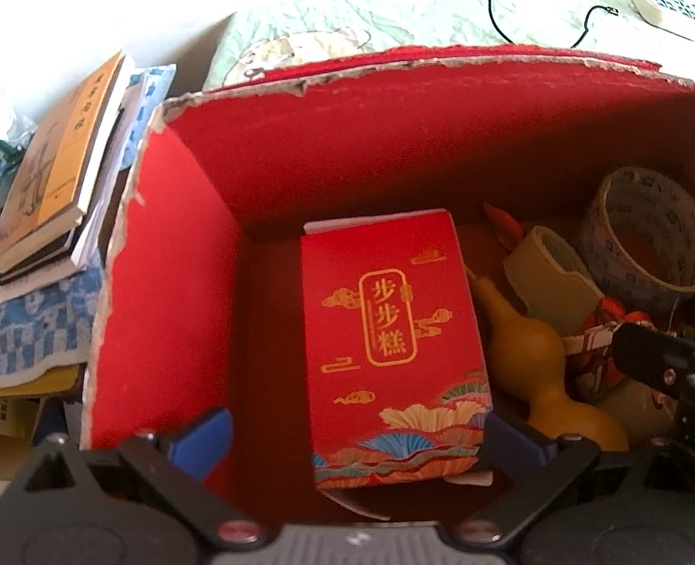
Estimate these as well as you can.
> Estimate the camera's range to the point at (x=377, y=276). (Unit: cm)
about 19.6 cm
> how far away is the point at (x=421, y=367) from the camera in this shot
(Unit: cm)
about 17.3 cm
> Measure how far the point at (x=436, y=94) and the point at (x=100, y=163) are from each other. (Unit: cm)
about 35.4 cm
> dist the point at (x=141, y=107) to the point at (x=377, y=276)? (Unit: cm)
about 39.4 cm
> How far away does the point at (x=141, y=107) sit from the point where this was shot? (Unit: cm)
about 41.0 cm
> Tell me the distance from the camera to the point at (x=360, y=445). (Unit: cm)
about 16.3 cm
> Out of the point at (x=53, y=137) and the point at (x=436, y=94), which one is the farther away?
the point at (x=53, y=137)
> Give me the depth of the point at (x=100, y=163). (Unit: cm)
about 35.6 cm
